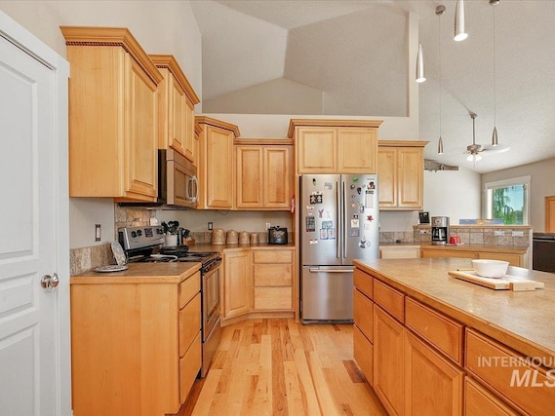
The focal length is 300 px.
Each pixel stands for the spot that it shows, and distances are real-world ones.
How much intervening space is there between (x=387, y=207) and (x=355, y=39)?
2.70 m

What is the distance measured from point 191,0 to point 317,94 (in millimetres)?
3541

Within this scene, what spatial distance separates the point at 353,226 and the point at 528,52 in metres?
3.40

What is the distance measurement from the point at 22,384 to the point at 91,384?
1.24ft

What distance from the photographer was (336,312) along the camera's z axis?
3478mm

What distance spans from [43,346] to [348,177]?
299 cm

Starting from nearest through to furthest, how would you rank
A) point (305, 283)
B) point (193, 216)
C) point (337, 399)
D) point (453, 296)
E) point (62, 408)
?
1. point (453, 296)
2. point (62, 408)
3. point (337, 399)
4. point (305, 283)
5. point (193, 216)

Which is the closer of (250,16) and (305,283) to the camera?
(305,283)

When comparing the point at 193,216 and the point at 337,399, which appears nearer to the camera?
the point at 337,399

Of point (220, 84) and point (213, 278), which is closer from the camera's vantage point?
point (213, 278)

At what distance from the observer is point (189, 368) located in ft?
6.45

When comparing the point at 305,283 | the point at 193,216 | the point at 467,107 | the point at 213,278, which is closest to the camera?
the point at 213,278

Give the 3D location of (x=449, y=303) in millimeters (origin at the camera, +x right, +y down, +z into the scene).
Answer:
(666, 371, 1150)

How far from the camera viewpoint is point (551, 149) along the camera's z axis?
262 inches

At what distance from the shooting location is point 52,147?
1591mm

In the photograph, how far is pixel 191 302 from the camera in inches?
79.9

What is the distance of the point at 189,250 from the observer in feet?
10.6

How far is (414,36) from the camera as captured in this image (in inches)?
163

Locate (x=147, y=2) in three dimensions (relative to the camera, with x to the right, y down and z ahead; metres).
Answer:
(-1.15, -1.84, 2.73)

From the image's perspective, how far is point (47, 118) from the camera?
1.55 metres

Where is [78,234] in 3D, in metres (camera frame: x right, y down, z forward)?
(-1.21, 0.16, 1.88)

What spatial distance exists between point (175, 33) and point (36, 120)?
249cm

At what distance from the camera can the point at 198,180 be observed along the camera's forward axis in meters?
3.46
